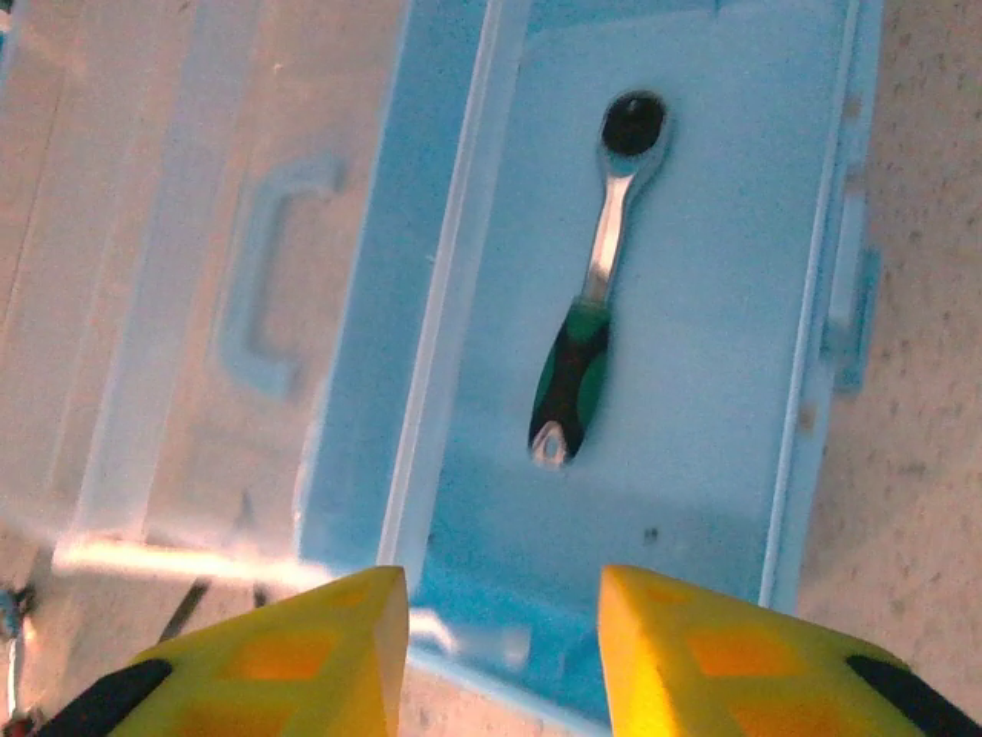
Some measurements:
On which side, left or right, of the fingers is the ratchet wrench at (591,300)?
right

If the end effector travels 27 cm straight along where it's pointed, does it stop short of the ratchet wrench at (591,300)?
no

